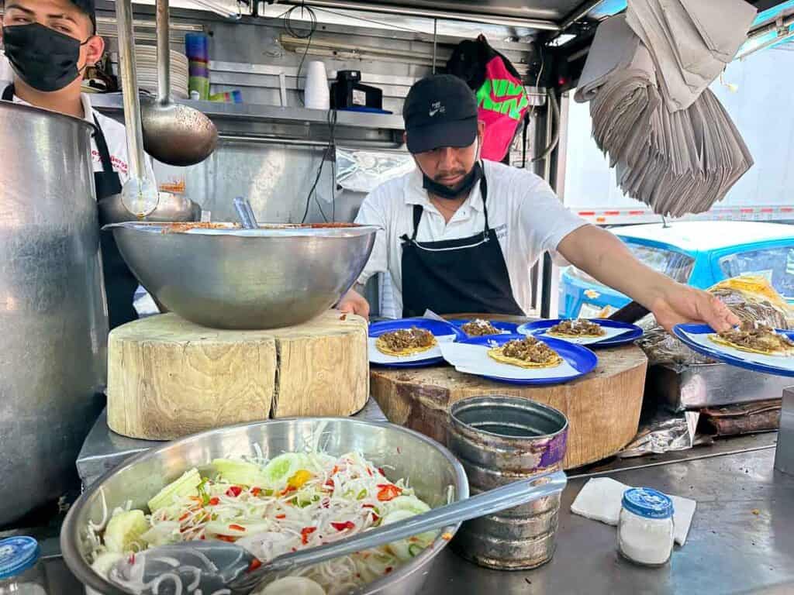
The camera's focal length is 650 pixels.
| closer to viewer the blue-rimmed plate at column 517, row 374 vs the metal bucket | The metal bucket. |
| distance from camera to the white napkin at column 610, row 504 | 818 mm. |
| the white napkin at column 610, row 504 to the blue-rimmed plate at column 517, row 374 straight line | 223 mm. |
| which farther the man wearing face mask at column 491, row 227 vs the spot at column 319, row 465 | The man wearing face mask at column 491, row 227. |
